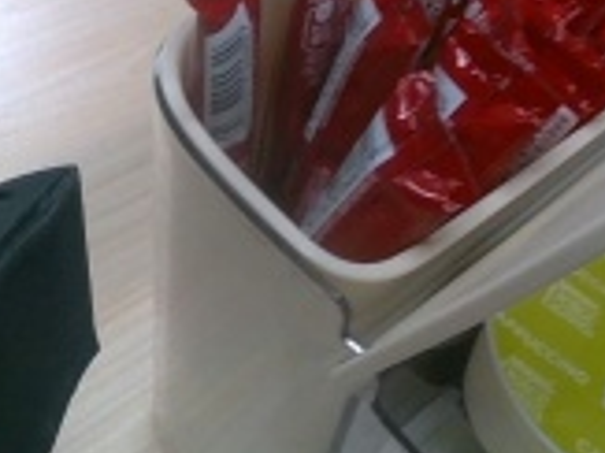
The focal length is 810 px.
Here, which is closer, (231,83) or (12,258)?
(12,258)

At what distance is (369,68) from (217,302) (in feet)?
0.178

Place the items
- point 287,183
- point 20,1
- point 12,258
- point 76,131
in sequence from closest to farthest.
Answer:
point 12,258, point 287,183, point 76,131, point 20,1

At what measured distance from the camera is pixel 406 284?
13.3cm

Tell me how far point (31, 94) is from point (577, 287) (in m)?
0.253

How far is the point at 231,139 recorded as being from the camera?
16.5 cm

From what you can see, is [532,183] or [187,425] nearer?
[532,183]

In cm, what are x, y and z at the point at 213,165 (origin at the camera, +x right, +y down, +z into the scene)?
(-1.5, -1.1, 13.8)

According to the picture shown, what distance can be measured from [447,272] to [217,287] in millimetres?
44

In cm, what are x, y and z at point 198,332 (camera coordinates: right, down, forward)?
(-2.2, 2.2, 17.6)

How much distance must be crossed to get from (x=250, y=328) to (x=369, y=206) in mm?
34

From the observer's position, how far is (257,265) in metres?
0.140

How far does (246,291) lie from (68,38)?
256 mm

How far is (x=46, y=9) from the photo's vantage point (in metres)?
0.374

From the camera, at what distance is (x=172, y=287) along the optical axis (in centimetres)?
17.9

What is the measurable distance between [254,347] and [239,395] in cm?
2.2

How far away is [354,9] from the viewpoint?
174 mm

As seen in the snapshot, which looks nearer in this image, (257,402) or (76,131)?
(257,402)

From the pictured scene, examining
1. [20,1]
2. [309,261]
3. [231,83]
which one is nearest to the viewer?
[309,261]

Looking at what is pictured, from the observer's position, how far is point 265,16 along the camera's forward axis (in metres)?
0.165

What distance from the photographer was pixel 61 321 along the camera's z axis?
0.292 feet

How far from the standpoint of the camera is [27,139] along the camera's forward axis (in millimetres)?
319

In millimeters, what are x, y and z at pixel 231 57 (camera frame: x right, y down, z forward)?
(-13, -31, 146)
